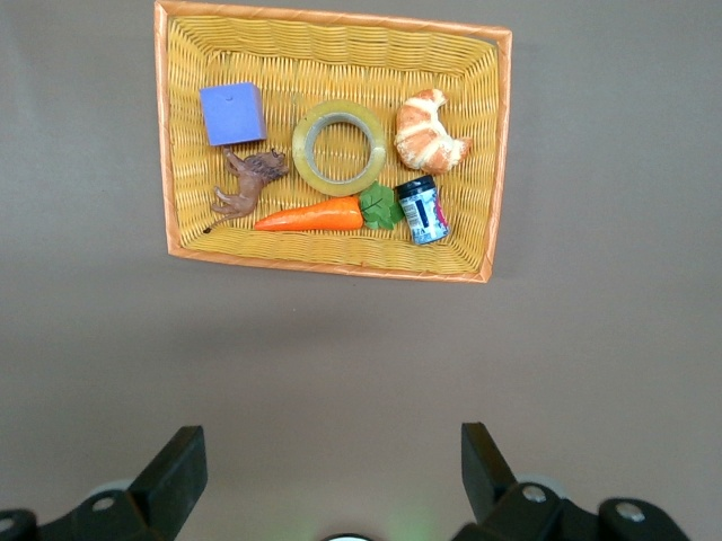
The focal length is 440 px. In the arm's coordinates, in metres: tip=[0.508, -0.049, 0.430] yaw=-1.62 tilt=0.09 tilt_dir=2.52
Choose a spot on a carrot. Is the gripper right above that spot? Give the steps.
Carrot: pixel (340, 213)
Where the gripper would land: (366, 263)
Error right in the picture: about -0.032 m
Error up in the picture: about 0.059 m
Picture right, in the arm's axes = (cos(yaw), sin(yaw)) = (cos(-1.62), sin(-1.62)) = (-0.049, -0.999)
Picture up, in the arm's axes = (-sin(yaw), cos(yaw)) = (0.999, -0.049)
Move = error right * picture right + error up * picture up = -0.032 * (-0.049, -0.999) + 0.059 * (0.999, -0.049) = (0.061, 0.029) m
Target = tip + move = (0.508, -0.049) + (0.061, 0.029) = (0.569, -0.020) m
Length of the move = sqrt(0.061^2 + 0.029^2) = 0.068 m
Lined up (within 0.02 m)? 0.068 >= 0.02, so no
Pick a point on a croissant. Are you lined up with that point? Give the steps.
Croissant: pixel (426, 149)
Where the gripper would land: (366, 263)
Error right in the picture: about 0.074 m
Error up in the picture: about 0.134 m
Picture right, in the arm's axes = (cos(yaw), sin(yaw)) = (cos(-1.62), sin(-1.62)) = (-0.049, -0.999)
Picture up, in the arm's axes = (-sin(yaw), cos(yaw)) = (0.999, -0.049)
Move = error right * picture right + error up * picture up = 0.074 * (-0.049, -0.999) + 0.134 * (0.999, -0.049) = (0.130, -0.080) m
Target = tip + move = (0.508, -0.049) + (0.130, -0.080) = (0.638, -0.129) m
Length of the move = sqrt(0.130^2 + (-0.080)^2) = 0.153 m
Lined up (within 0.02 m)? 0.153 >= 0.02, so no
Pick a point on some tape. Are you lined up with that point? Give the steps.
Tape: pixel (334, 112)
Where the gripper would land: (366, 263)
Error right in the picture: about -0.034 m
Error up in the picture: about 0.178 m
Picture right, in the arm's axes = (cos(yaw), sin(yaw)) = (cos(-1.62), sin(-1.62)) = (-0.049, -0.999)
Picture up, in the arm's axes = (-sin(yaw), cos(yaw)) = (0.999, -0.049)
Move = error right * picture right + error up * picture up = -0.034 * (-0.049, -0.999) + 0.178 * (0.999, -0.049) = (0.179, 0.025) m
Target = tip + move = (0.508, -0.049) + (0.179, 0.025) = (0.687, -0.024) m
Length of the move = sqrt(0.179^2 + 0.025^2) = 0.181 m
Lined up (within 0.02 m)? 0.181 >= 0.02, so no
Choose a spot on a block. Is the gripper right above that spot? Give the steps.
Block: pixel (234, 118)
Where the gripper would land: (366, 263)
Error right in the picture: about -0.147 m
Error up in the picture: about 0.170 m
Picture right, in the arm's axes = (cos(yaw), sin(yaw)) = (cos(-1.62), sin(-1.62)) = (-0.049, -0.999)
Picture up, in the arm's axes = (-sin(yaw), cos(yaw)) = (0.999, -0.049)
Move = error right * picture right + error up * picture up = -0.147 * (-0.049, -0.999) + 0.170 * (0.999, -0.049) = (0.177, 0.139) m
Target = tip + move = (0.508, -0.049) + (0.177, 0.139) = (0.685, 0.090) m
Length of the move = sqrt(0.177^2 + 0.139^2) = 0.225 m
Lined up (within 0.02 m)? 0.225 >= 0.02, so no
